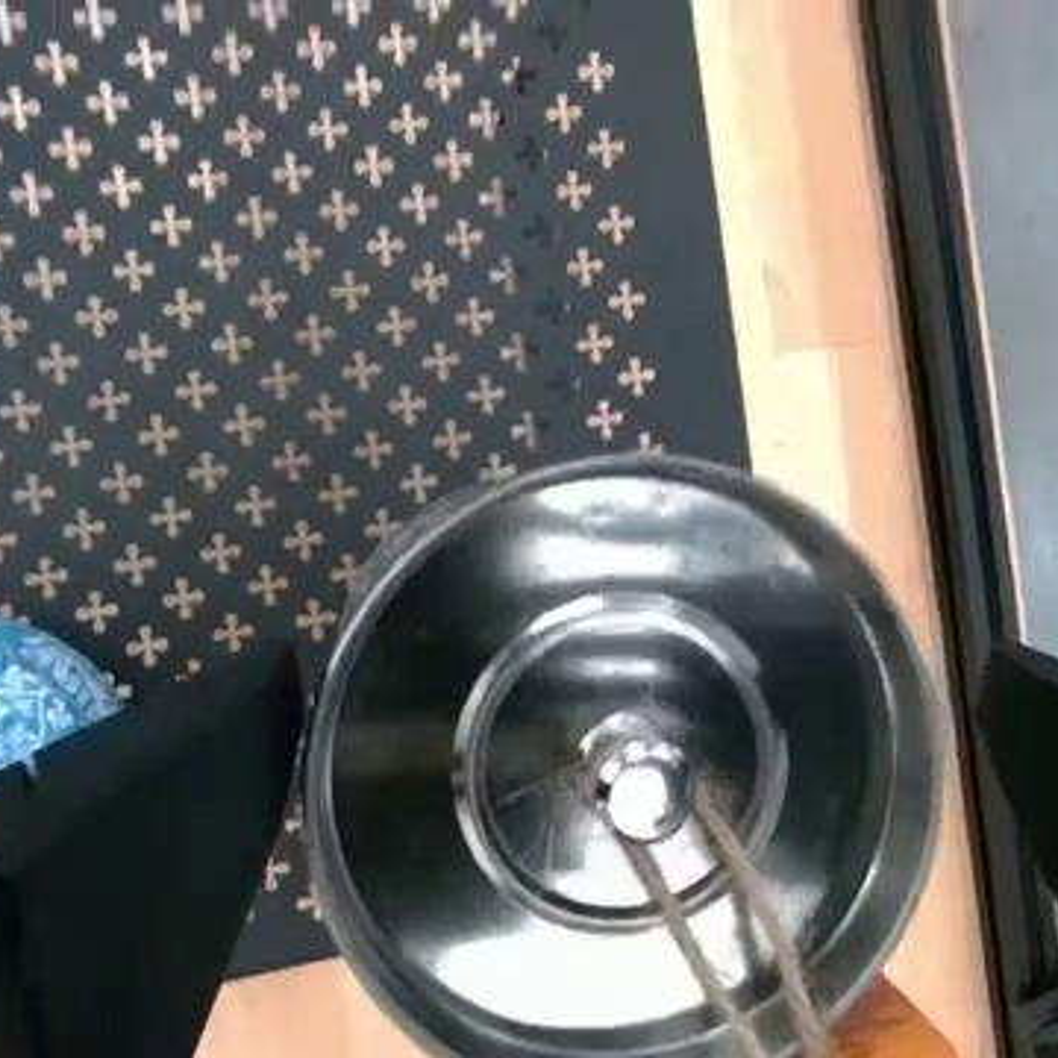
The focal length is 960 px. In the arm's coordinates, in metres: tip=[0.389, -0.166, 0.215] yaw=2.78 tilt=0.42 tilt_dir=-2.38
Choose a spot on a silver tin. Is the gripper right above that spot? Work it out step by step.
Silver tin: pixel (624, 747)
Spot straight below the gripper: (656, 692)
Error right in the image ≈ -0.005 m
Error up in the image ≈ -0.006 m
Image right, in the arm's axes = (cos(yaw), sin(yaw)) = (cos(2.78), sin(2.78)) = (-0.935, 0.354)
Image up, in the arm's axes = (-sin(yaw), cos(yaw)) = (-0.354, -0.935)
Move = error right × image right + error up × image up = -0.005 × (-0.935, 0.354) + (-0.006) × (-0.354, -0.935) = (0.007, 0.004) m
New position = tip + move = (0.389, -0.166) + (0.007, 0.004) = (0.396, -0.162) m
Length of the move = √(0.007² + 0.004²) = 0.008 m
Lined up (within 0.02 m)? 0.008 < 0.02, so yes
